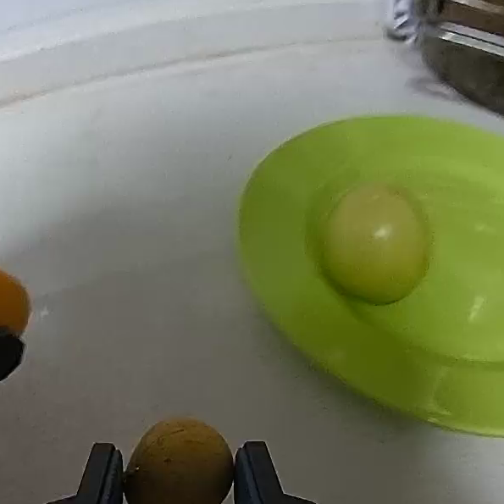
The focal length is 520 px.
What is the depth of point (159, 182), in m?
0.307
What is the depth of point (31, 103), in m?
0.410
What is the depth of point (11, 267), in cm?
27.2
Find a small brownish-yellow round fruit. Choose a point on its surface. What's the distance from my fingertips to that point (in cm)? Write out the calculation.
Where the fingertips would meet: pixel (182, 459), depth ~ 12.9 cm
Small brownish-yellow round fruit: pixel (179, 471), depth ~ 11.1 cm
Forward = object depth - fingertip depth = 11.1 - 12.9 = -1.8 cm
Right of the fingertips ~ -0.1 cm
Down from the fingertips ~ -0.2 cm
Total distance = sqrt(forward**2 + right**2 + down**2) = sqrt((-1.8)**2 + (-0.1)**2 + (-0.2)**2) = 1.8 cm
